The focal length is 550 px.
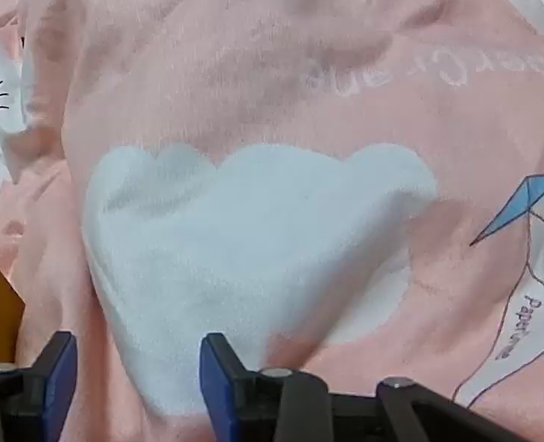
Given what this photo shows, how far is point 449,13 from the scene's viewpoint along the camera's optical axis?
31.4 centimetres

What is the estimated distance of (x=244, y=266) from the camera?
182 mm

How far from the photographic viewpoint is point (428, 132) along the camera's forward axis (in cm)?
21.4

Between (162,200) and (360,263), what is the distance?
0.08 metres

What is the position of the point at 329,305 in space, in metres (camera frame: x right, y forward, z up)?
(0.019, 0.177, -0.027)

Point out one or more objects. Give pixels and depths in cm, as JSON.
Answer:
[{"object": "bed", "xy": [299, 47], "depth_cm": 24.9}]

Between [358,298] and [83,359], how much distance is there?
98 mm

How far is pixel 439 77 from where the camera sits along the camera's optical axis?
0.24 meters

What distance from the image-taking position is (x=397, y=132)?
0.708ft

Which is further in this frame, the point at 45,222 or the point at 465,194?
the point at 45,222

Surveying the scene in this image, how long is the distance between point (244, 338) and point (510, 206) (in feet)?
0.36

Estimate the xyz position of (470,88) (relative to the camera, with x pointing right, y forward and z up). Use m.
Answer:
(0.091, 0.235, 0.057)

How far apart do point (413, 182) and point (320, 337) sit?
6.3cm

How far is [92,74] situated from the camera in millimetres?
281

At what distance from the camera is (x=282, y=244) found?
18.6 centimetres

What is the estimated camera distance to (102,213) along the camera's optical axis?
203 millimetres

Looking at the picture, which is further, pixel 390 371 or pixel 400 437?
pixel 390 371

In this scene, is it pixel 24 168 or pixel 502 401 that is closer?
pixel 502 401
